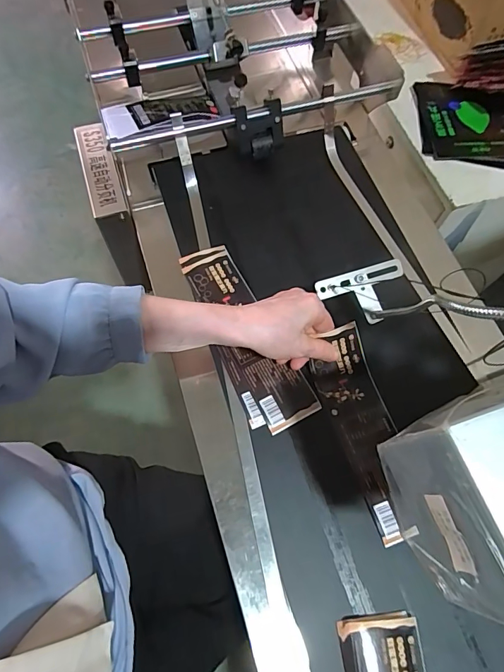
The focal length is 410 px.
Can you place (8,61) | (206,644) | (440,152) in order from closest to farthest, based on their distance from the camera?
(206,644), (440,152), (8,61)

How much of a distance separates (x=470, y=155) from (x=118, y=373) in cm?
95.7

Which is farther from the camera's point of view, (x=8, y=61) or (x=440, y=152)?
(x=8, y=61)

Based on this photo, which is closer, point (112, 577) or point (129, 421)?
point (112, 577)

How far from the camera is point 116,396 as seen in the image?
111.6 centimetres

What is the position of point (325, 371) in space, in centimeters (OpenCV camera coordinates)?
(8.4, 4.1, 47.3)

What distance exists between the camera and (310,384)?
1.539ft

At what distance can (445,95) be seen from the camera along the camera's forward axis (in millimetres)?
844

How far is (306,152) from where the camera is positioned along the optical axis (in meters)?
0.614

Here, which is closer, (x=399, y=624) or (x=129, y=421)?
(x=399, y=624)

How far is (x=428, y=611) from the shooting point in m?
0.391

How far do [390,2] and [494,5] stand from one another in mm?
317

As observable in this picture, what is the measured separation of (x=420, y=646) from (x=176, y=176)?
62.4 cm

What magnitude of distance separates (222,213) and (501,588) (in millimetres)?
501

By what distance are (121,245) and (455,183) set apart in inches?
24.64

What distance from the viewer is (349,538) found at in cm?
41.6

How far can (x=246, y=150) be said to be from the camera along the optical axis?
0.556m

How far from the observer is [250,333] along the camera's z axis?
0.403 m

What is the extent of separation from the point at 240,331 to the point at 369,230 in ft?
0.824

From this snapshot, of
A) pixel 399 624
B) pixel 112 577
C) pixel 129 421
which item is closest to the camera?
pixel 399 624

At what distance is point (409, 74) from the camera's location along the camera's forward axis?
34.27 inches

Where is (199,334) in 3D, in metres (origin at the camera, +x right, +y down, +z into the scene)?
(-0.053, -0.001, 0.403)

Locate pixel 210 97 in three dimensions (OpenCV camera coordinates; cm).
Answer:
(-6.7, -36.8, 62.8)
